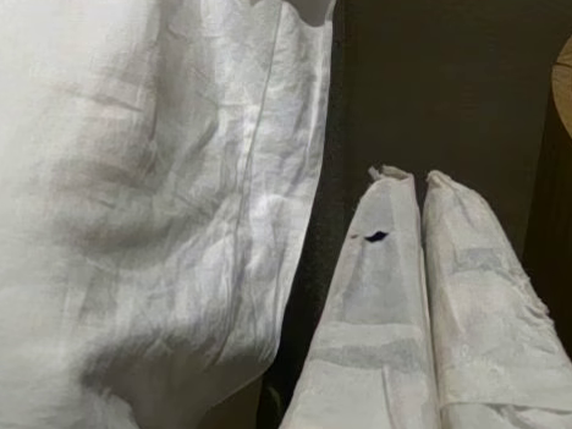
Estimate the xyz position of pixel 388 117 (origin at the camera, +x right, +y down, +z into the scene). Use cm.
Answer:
(10.8, -9.9, 82.1)

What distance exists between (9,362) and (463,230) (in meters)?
0.203

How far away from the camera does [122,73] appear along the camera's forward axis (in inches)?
13.86

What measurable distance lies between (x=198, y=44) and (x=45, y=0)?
8.6 cm

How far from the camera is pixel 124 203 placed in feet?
1.085

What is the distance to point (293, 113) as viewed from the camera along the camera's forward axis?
0.432m

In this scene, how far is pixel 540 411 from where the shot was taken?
0.082m

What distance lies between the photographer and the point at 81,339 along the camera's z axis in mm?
284

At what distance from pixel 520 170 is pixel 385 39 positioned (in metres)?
0.206

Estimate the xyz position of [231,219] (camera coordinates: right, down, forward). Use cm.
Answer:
(-2.6, 0.3, 40.0)

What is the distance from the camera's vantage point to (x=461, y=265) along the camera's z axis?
105mm

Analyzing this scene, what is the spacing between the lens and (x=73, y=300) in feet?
0.957

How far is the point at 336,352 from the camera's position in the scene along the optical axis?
91mm

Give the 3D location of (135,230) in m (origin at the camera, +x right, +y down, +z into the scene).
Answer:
(-0.061, 0.007, 0.333)

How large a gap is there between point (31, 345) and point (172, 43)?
180mm

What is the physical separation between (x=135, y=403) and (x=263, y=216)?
13.4 cm

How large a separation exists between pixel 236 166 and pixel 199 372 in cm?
11.8

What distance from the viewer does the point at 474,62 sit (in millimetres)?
767
